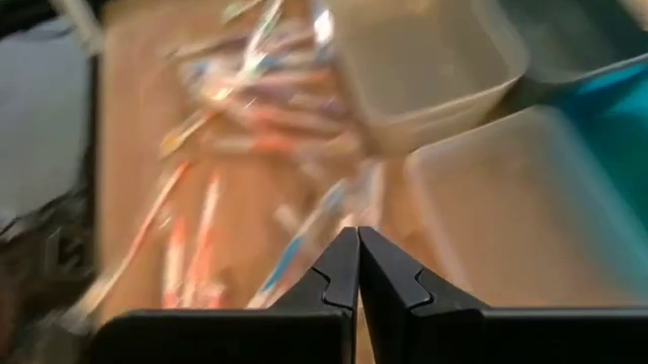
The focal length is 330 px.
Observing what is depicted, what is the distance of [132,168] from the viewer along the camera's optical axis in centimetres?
39.2

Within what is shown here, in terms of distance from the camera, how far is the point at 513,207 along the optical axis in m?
0.302

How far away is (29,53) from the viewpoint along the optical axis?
21.15 inches

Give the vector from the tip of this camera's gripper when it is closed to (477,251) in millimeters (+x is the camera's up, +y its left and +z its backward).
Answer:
(-44, -122, -185)

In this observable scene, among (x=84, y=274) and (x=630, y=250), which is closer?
(x=630, y=250)

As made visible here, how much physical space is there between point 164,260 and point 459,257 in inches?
11.47

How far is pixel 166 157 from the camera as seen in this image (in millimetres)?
387

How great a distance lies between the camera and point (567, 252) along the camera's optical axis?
0.923 ft

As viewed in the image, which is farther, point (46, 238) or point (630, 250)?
point (46, 238)

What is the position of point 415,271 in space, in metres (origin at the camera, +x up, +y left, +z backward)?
(-0.020, -0.019, -0.072)

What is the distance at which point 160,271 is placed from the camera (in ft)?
1.108

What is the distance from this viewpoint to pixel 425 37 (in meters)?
0.384

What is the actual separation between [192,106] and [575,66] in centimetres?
43.2

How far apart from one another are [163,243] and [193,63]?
0.699 feet

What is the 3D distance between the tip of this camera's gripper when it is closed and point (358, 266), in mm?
28

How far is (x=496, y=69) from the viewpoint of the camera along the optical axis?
29.6 cm

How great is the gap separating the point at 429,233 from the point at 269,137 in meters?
0.194

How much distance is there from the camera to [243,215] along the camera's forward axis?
0.344 metres

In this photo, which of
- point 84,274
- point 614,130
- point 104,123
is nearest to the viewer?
point 614,130

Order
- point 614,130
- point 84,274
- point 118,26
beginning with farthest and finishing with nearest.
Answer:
point 118,26 → point 84,274 → point 614,130

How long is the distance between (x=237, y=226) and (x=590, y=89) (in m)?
0.347

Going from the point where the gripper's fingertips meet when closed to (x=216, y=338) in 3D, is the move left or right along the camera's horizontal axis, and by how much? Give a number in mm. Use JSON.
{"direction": "left", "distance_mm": 22}

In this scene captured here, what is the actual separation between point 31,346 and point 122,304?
10.0cm

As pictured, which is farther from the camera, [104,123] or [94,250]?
[104,123]

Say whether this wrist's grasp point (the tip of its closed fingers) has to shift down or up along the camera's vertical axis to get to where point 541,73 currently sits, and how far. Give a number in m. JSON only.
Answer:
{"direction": "up", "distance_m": 0.106}

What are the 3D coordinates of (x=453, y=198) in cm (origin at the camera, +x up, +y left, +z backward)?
(-1.6, -11.8, -31.5)

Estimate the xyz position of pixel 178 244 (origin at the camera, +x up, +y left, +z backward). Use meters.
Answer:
(-0.066, 0.159, -0.343)
